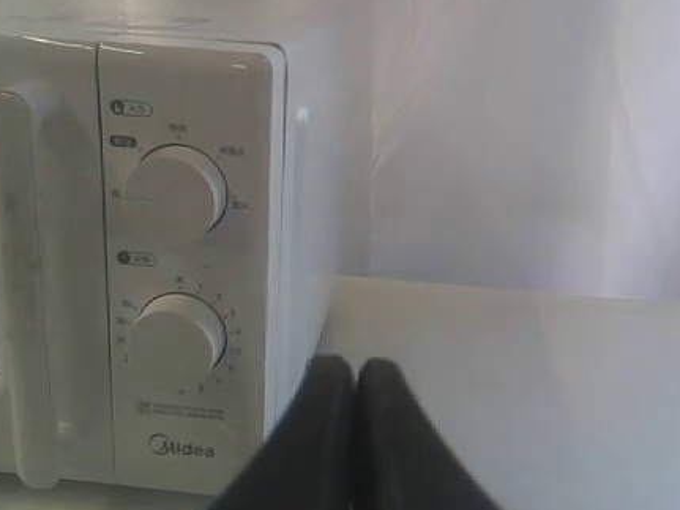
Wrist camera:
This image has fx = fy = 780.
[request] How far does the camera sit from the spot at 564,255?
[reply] ~75.9 centimetres
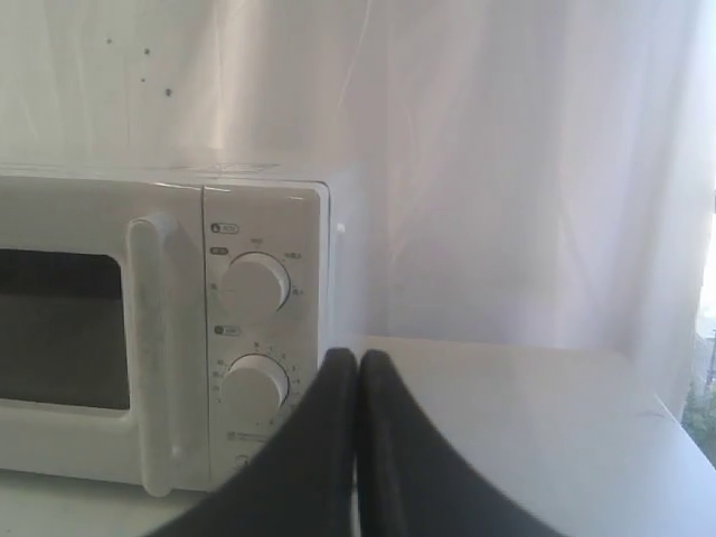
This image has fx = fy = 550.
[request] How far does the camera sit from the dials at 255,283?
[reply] ~36.0 centimetres
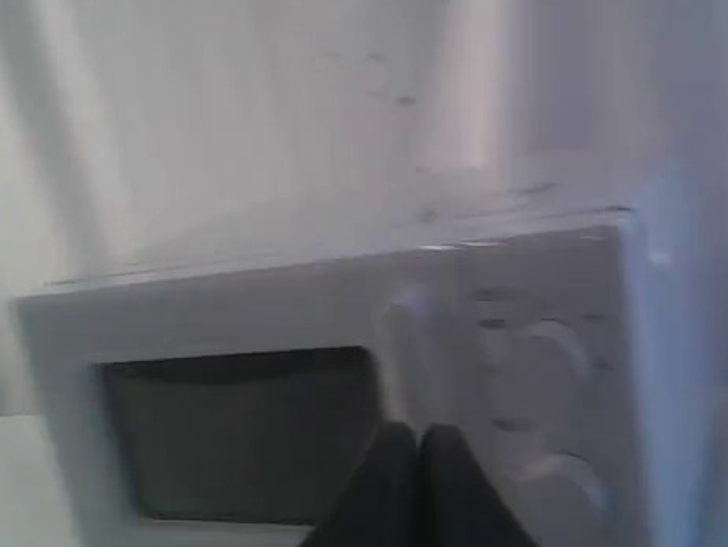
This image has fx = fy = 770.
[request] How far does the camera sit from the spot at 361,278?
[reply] ~41.8 centimetres
